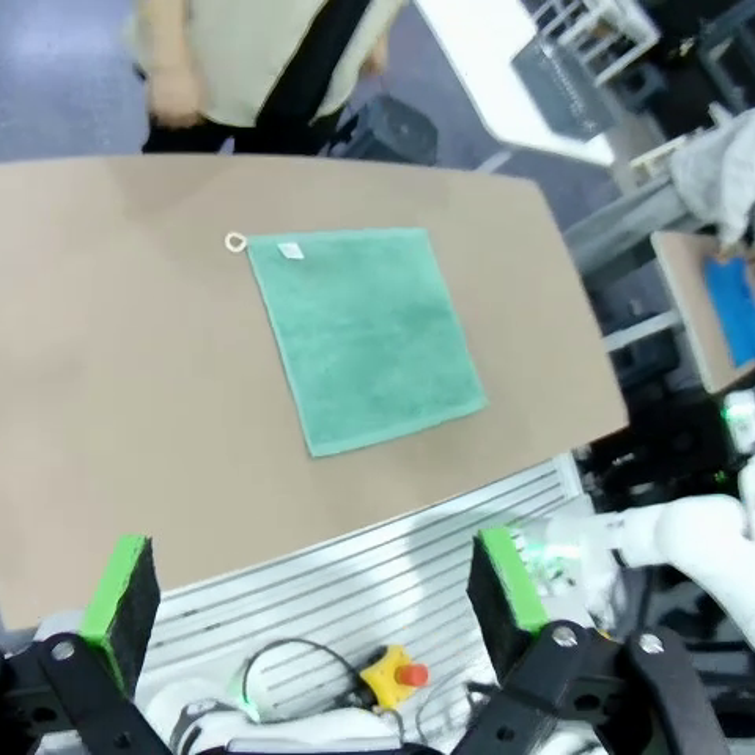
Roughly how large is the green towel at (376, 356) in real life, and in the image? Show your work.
Actual size ~ 33.5 cm
Edges: (337, 231), (400, 434)
Size in the image = sqrt((400 - 337)**2 + (434 - 231)**2) = 213 px
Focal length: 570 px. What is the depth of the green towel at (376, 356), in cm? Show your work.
Depth = focal length * actual size / size in the image = 570 * 33.5 / 213 = 89.6 cm
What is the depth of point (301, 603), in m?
0.838
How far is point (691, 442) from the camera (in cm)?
179.2
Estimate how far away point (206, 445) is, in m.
0.702
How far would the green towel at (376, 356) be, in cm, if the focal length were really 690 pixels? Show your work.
Depth = focal length * actual size / size in the image = 690 * 33.5 / 213 = 108.5 cm
